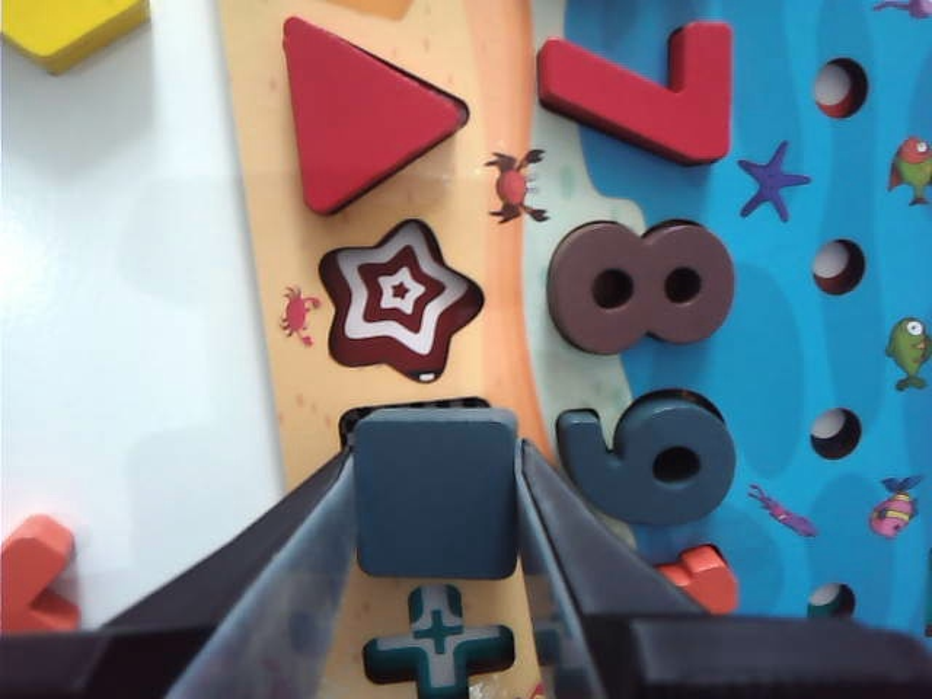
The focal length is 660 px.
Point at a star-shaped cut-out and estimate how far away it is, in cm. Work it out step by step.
Position in the image: (401, 299)
Opposite edges: (394, 226), (412, 379)
Apparent size = √((412 - 394)² + (379 - 226)²) = 154 px
Physical size ≈ 3.3 cm
Depth = focal length · physical size / apparent size = 660 · 3.3 / 154 = 14.1 cm
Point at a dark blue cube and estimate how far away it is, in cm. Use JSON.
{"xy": [439, 494], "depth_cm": 11.3}
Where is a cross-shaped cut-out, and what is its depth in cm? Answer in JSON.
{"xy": [434, 641], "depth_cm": 15.8}
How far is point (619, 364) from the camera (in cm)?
14.5
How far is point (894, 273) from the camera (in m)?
0.148
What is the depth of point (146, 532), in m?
0.140
